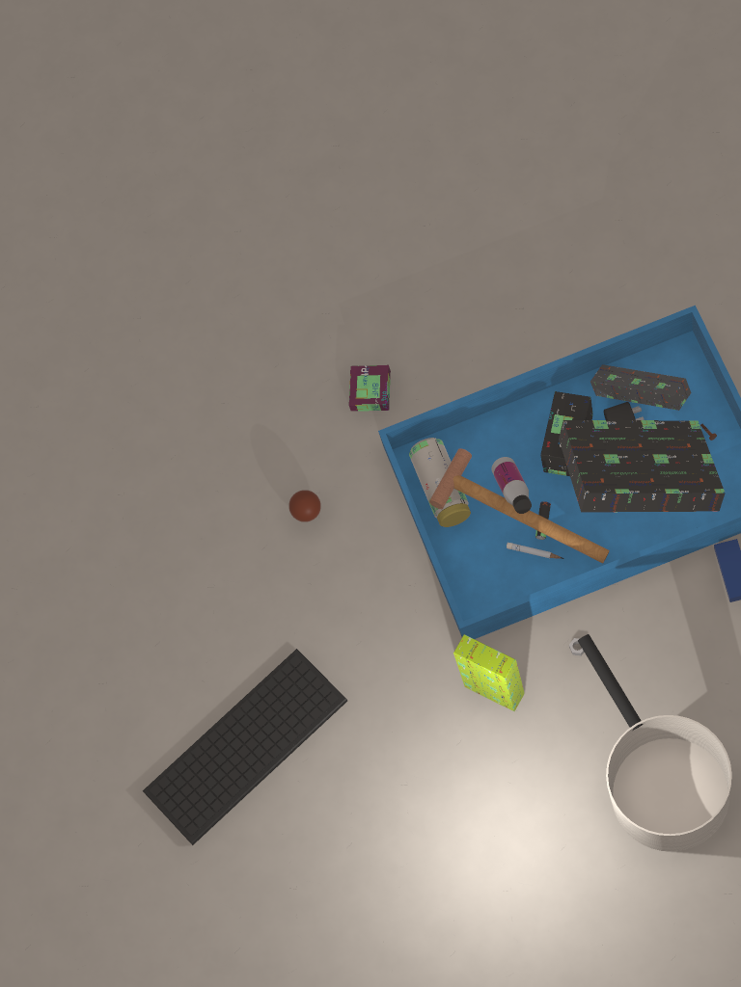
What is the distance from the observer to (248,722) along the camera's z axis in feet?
12.905

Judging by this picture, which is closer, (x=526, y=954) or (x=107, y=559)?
(x=526, y=954)

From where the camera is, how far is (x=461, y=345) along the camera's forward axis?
4174 millimetres

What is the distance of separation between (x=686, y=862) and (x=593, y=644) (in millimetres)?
384

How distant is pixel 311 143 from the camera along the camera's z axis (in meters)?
4.385

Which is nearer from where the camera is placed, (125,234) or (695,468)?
(695,468)

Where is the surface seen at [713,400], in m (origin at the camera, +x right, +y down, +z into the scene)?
(0.604, -0.164, 4.059)

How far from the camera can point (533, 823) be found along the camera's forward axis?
3.813m

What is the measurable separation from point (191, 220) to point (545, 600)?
1.044 m

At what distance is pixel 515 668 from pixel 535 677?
0.513 feet

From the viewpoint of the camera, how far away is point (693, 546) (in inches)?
154.79

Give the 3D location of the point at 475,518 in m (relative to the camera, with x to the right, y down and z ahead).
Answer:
(0.183, 0.043, 4.036)

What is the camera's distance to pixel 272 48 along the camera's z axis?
448.1cm

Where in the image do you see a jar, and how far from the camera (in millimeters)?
[430, 475], 4012 millimeters

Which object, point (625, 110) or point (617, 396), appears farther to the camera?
point (625, 110)

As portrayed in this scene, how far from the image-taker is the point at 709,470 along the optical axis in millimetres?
3911

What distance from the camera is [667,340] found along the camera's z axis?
4.117 meters

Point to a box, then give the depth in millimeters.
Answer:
[370,387], 4137 millimeters

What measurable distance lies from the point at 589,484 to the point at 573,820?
0.558m
